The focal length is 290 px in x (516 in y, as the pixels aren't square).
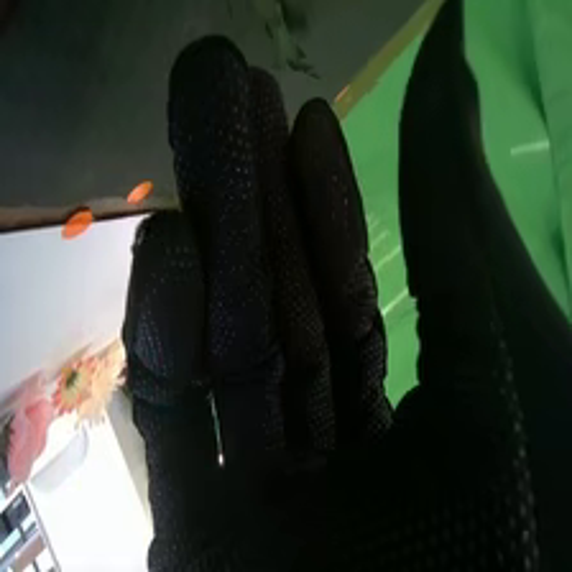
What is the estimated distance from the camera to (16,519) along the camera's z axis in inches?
132.94

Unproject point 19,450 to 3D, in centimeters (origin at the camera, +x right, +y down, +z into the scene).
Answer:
(-19.7, 6.8, 20.9)

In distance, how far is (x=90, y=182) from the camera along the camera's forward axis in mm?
123

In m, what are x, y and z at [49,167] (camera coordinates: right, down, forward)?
(-0.085, -0.023, 0.102)

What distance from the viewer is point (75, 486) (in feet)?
8.892

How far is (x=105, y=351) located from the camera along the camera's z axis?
31.7 centimetres

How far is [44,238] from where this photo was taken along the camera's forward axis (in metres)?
0.125

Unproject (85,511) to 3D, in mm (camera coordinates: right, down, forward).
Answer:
(-1940, 1224, 2727)

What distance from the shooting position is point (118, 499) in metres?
2.721

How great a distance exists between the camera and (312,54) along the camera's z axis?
7.95 inches

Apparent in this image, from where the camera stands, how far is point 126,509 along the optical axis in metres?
2.726

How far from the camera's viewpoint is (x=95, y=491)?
2.714 meters
